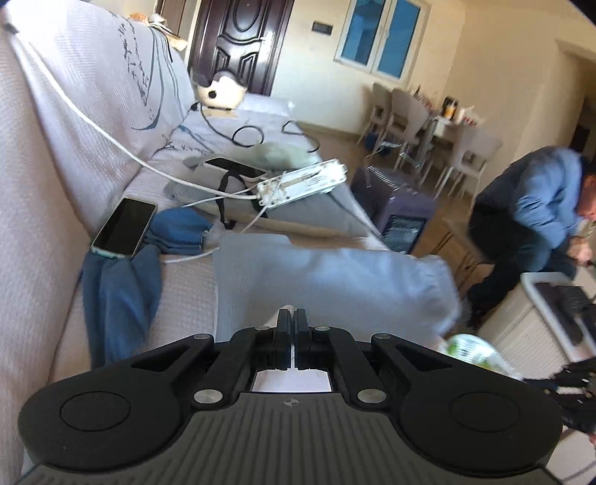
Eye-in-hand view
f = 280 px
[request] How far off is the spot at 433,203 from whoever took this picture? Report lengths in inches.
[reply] approximately 35.4 in
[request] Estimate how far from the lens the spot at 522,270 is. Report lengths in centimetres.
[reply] approximately 66.1 cm
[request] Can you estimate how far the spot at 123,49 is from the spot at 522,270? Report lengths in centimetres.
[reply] approximately 135.8 cm
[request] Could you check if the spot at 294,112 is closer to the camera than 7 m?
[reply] yes
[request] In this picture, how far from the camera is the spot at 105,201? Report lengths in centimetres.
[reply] approximately 42.3 cm
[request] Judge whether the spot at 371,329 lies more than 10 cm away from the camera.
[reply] yes
